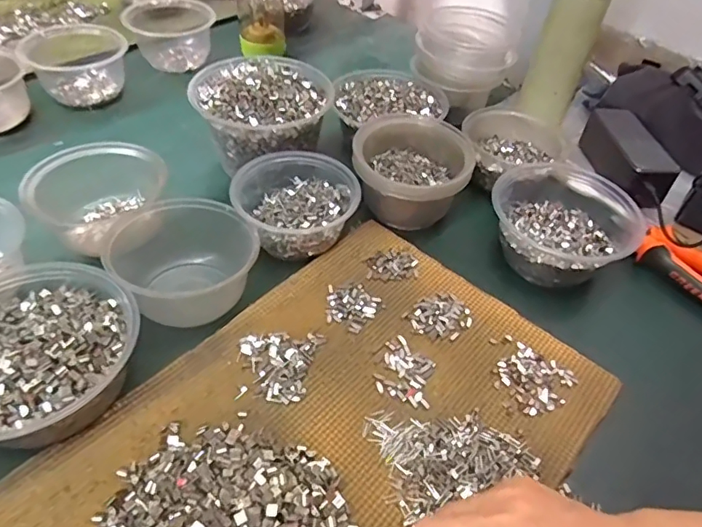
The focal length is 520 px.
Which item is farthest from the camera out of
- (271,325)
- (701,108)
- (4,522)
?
(701,108)

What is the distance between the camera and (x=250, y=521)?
306 mm

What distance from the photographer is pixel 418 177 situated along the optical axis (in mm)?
504

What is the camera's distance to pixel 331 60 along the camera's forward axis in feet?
2.545

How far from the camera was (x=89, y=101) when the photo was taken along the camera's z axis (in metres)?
0.640

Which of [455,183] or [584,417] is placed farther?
[455,183]

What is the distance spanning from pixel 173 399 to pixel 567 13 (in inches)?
22.03

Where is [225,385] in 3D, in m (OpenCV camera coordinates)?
(-0.092, 0.090, 0.390)

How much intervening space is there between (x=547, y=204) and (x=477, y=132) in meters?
0.136

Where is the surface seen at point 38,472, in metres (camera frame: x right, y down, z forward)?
(-0.198, 0.133, 0.341)

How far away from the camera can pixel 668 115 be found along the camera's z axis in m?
0.620

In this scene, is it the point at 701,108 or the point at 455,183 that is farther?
the point at 701,108

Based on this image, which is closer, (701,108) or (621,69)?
(701,108)

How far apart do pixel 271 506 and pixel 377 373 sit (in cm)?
12.6

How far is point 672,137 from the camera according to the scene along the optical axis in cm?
62.8

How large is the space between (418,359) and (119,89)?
1.685 feet

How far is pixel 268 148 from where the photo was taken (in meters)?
0.519

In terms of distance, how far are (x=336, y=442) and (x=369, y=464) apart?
0.091 feet

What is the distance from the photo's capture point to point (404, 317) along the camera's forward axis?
0.438 m

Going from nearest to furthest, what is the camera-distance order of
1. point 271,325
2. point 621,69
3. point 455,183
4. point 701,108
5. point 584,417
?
point 584,417
point 271,325
point 455,183
point 701,108
point 621,69

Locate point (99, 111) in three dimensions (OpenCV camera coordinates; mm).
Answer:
(-305, -185, 649)

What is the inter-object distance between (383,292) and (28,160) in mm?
415

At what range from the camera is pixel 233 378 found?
0.394m
